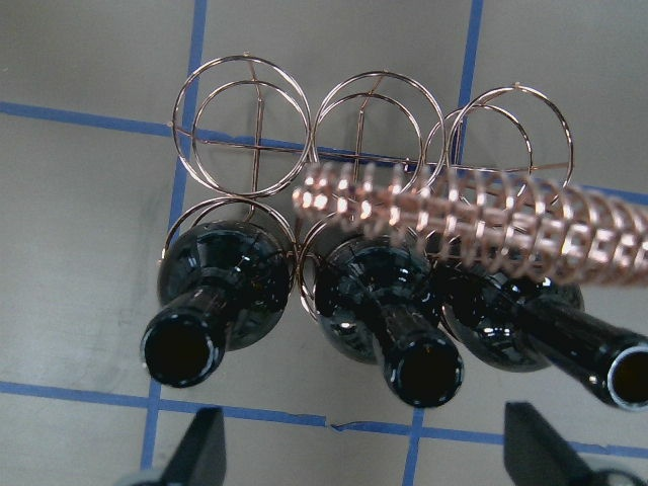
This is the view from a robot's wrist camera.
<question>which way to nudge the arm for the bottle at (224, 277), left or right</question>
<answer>Left.</answer>
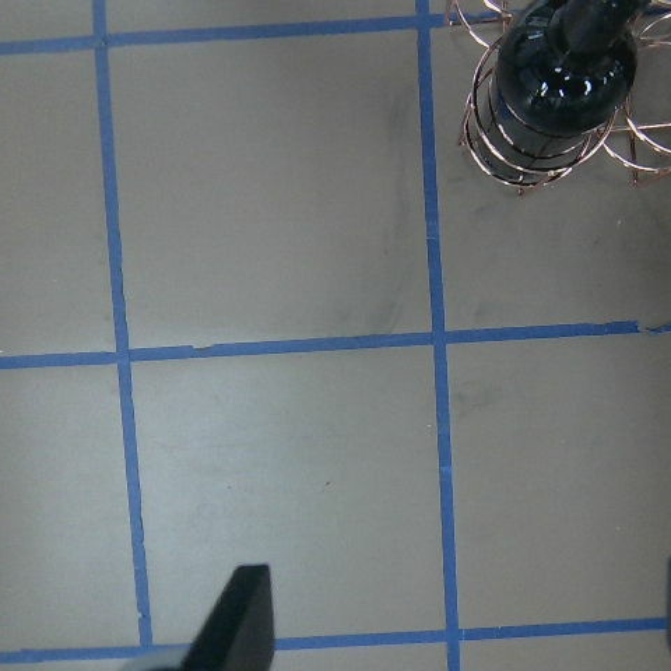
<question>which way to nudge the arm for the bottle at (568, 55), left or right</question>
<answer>Right.</answer>
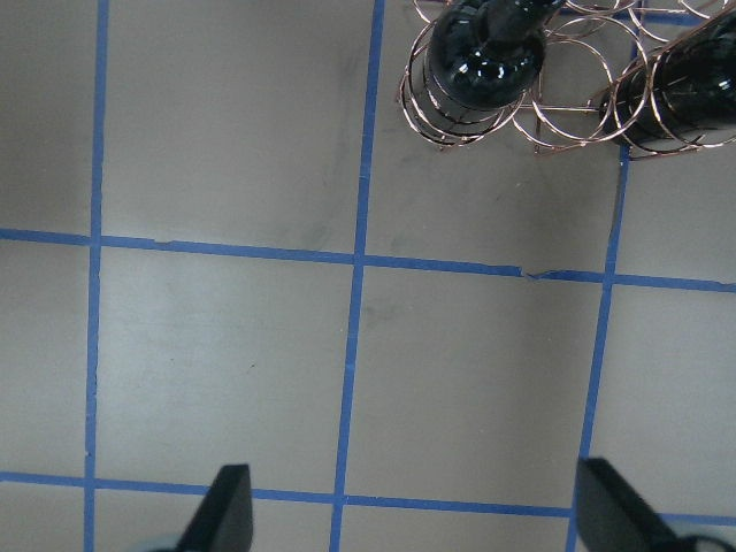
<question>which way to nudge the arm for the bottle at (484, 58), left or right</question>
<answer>Right.</answer>
